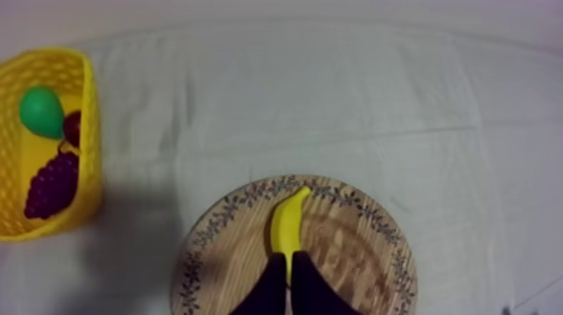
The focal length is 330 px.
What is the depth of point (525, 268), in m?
0.465
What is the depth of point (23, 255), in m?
0.348
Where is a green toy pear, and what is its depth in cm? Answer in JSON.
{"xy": [43, 111], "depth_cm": 35.9}
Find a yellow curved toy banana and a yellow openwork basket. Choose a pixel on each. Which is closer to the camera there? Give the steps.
Yellow curved toy banana: at (287, 227), depth ≈ 40.8 cm
Yellow openwork basket: at (88, 167), depth ≈ 30.9 cm
Depths: 30.9 < 40.8
Closer: yellow openwork basket
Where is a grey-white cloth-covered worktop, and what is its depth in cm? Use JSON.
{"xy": [335, 100], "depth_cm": 50.2}
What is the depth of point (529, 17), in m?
0.556
